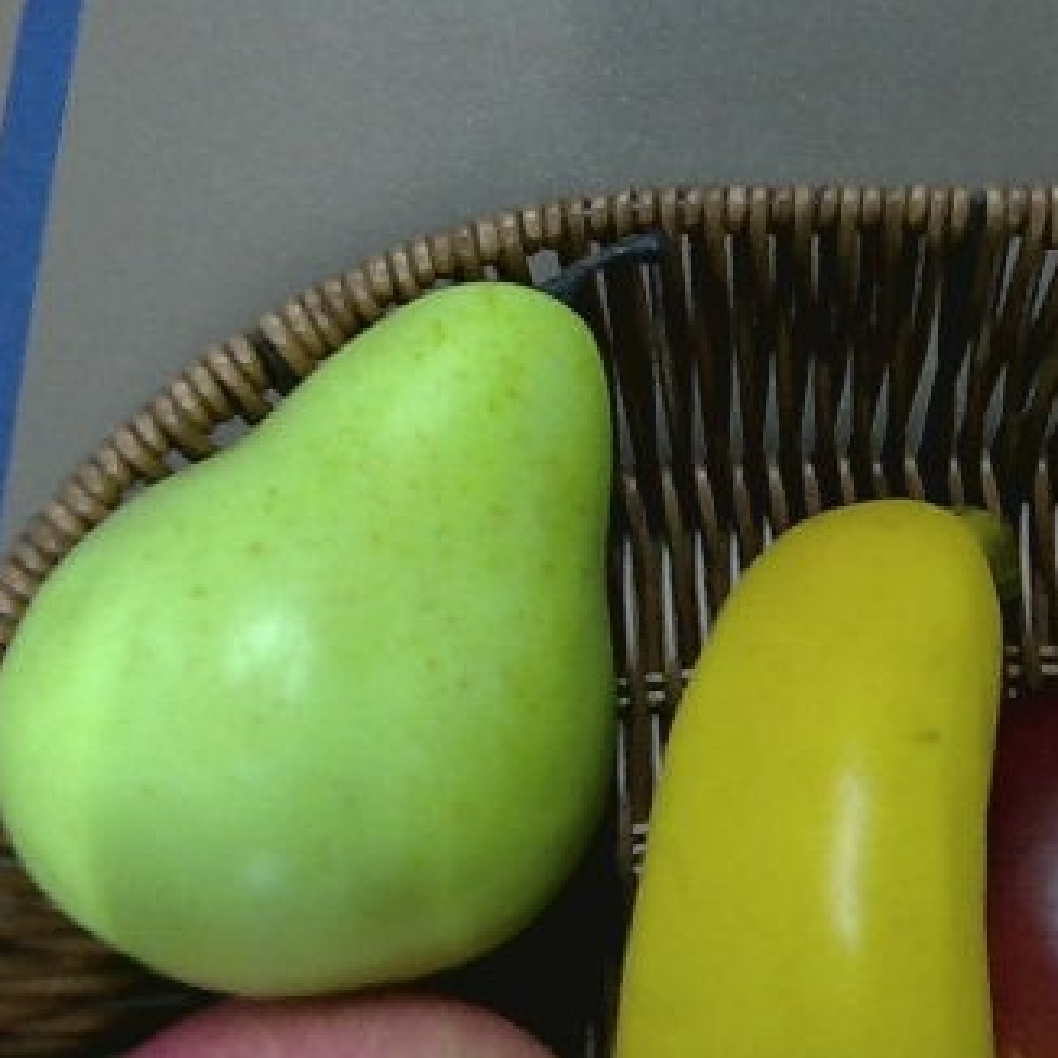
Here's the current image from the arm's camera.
**What's the minimum gripper opening that fits around the green pear? I need it in centimeters. Digits only.**
6.9

**I want to know how far the green pear is from the camera. I need it in centimeters. Digits only.**
16.1

